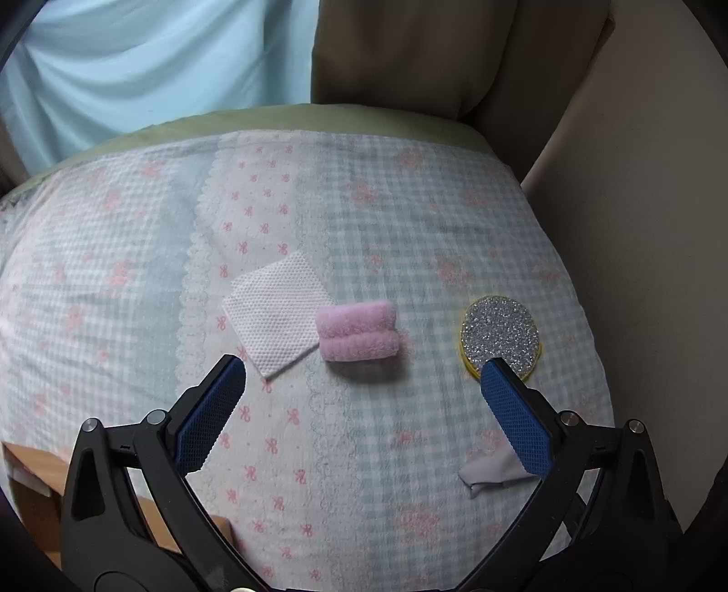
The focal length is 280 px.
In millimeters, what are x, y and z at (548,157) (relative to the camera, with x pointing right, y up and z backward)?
(457, 304, -543)

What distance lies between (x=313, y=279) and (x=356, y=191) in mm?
147

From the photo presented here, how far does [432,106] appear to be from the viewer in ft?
1.70

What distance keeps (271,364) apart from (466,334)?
0.674 ft

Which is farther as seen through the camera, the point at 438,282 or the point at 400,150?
the point at 400,150

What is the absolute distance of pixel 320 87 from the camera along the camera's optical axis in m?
0.50

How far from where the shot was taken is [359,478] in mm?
218

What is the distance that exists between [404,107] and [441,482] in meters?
0.66

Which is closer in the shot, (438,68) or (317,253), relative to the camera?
(317,253)

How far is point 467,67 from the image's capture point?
0.41 meters

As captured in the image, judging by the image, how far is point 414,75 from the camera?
0.45 meters

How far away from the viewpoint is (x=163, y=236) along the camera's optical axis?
0.30 meters

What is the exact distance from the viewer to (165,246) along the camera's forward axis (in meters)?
0.30

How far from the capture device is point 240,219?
0.33 meters

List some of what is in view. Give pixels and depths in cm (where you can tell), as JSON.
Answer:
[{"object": "cardboard box", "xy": [32, 483]}, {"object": "crumpled grey cloth", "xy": [489, 474], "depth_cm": 21.2}, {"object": "round silver-and-yellow scrubber", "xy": [501, 330], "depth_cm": 28.6}, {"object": "white mesh cloth", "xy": [273, 314]}, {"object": "rolled pink towel", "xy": [357, 336], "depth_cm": 23.9}]

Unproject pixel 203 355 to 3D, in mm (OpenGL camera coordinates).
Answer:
(-169, -80, -251)

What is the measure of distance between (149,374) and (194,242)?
171 mm

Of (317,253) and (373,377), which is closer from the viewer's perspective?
(373,377)
